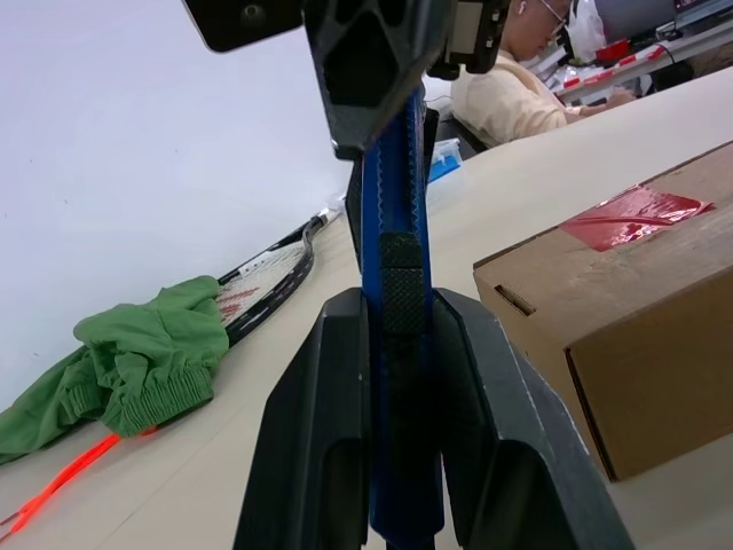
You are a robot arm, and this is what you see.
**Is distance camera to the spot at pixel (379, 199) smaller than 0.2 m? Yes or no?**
Yes.

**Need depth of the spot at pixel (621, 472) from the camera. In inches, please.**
Roughly 5.3 in.

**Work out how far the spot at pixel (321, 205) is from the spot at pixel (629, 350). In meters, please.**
Roughly 0.742 m.

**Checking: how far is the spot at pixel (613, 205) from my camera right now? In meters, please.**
Roughly 0.203 m.

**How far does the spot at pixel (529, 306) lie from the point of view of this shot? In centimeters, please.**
Roughly 15.1 cm.

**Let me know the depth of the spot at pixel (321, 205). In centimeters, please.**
Roughly 83.4 cm.

